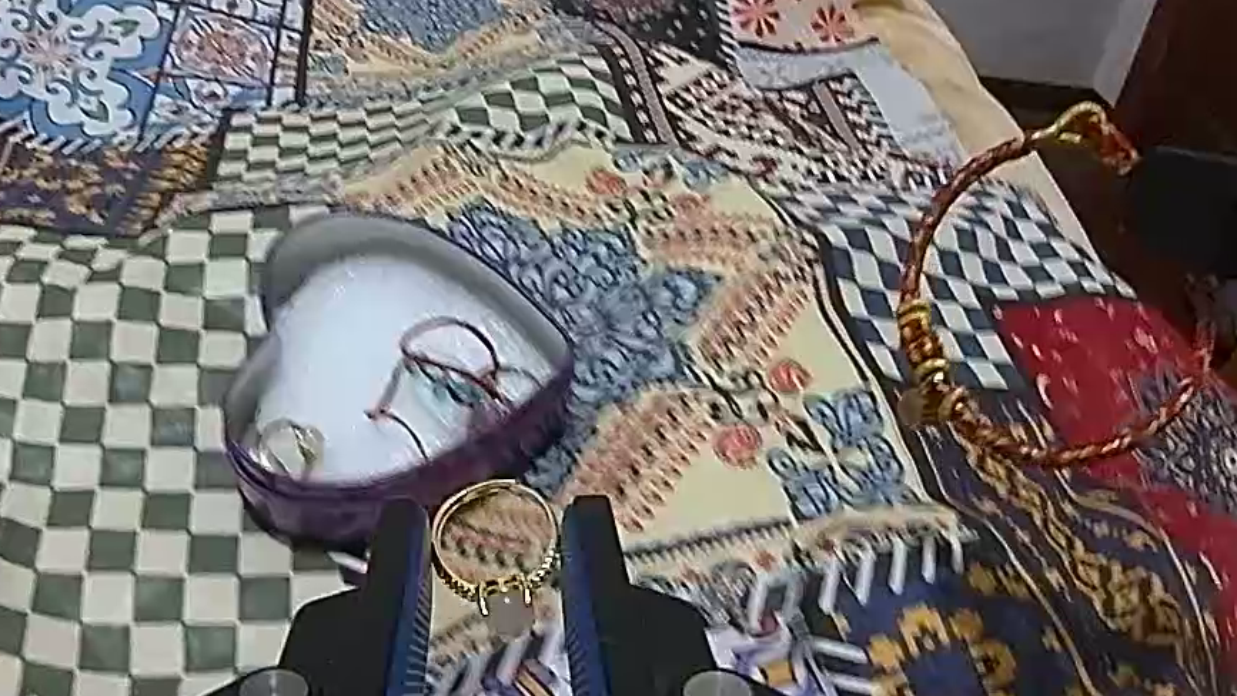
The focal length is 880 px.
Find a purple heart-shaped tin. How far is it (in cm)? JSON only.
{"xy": [414, 472], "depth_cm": 22.1}
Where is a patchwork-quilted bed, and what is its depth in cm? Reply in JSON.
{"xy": [1042, 672], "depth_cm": 17.3}
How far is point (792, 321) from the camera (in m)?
0.275
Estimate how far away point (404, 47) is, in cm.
54.9
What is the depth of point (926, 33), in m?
0.636
